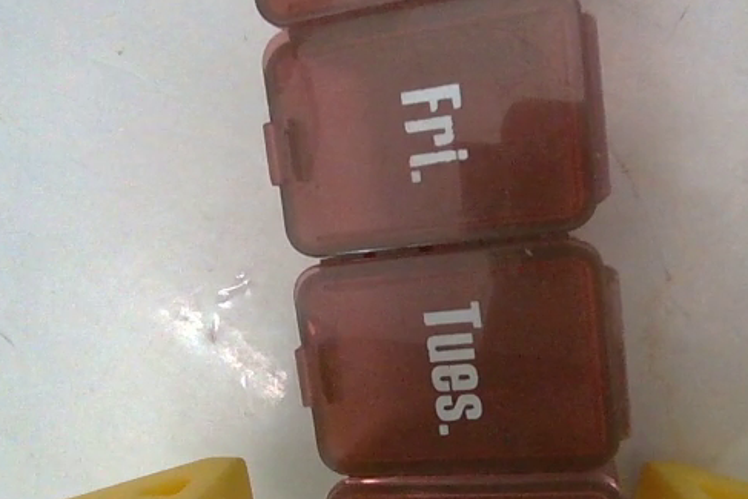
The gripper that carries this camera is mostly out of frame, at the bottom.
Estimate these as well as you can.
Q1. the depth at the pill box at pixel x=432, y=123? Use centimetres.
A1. 7.0 centimeters

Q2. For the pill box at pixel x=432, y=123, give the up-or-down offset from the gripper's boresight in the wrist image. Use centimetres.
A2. up by 5.6 centimeters

